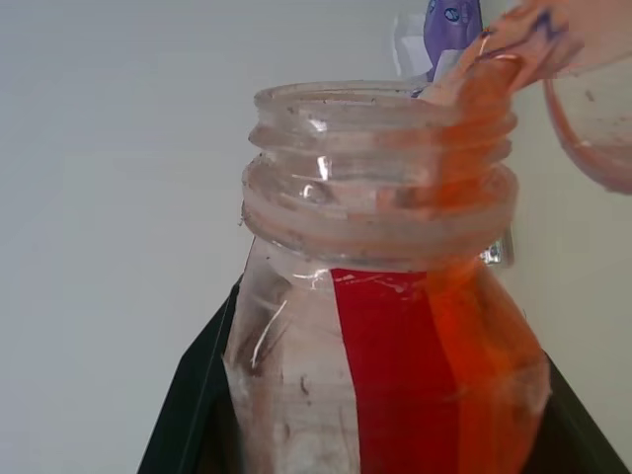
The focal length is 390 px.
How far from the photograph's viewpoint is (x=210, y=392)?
6.4cm

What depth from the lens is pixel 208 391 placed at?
0.064 m

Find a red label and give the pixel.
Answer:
[384, 355]

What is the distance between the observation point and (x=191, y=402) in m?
0.062

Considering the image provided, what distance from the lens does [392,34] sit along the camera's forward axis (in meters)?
0.655

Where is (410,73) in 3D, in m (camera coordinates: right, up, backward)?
(0.143, 0.252, -0.594)

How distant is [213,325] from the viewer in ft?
0.255

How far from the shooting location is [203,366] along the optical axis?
0.068m

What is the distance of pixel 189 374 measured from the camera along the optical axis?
67 mm

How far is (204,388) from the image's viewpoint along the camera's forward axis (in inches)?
2.52
